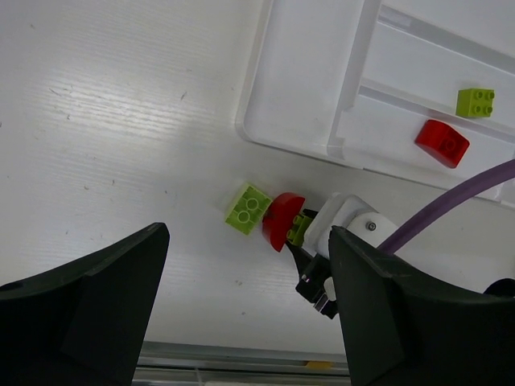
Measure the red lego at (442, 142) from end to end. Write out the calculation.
Actual size ~ 5.7 cm
Edge pixels: (422, 129), (462, 155)
Size in the image = sqrt((462 - 422)**2 + (155 - 129)**2) = 48 px
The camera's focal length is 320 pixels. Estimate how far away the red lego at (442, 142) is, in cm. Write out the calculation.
Distance from the camera = focal length * actual size / size in the image = 320 * 5.7 / 48 = 38.0 cm
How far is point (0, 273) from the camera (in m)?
0.307
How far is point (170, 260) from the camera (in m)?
0.342
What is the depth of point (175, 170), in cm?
32.5
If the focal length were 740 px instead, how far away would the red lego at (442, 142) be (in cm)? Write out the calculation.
Distance from the camera = focal length * actual size / size in the image = 740 * 5.7 / 48 = 87.9 cm
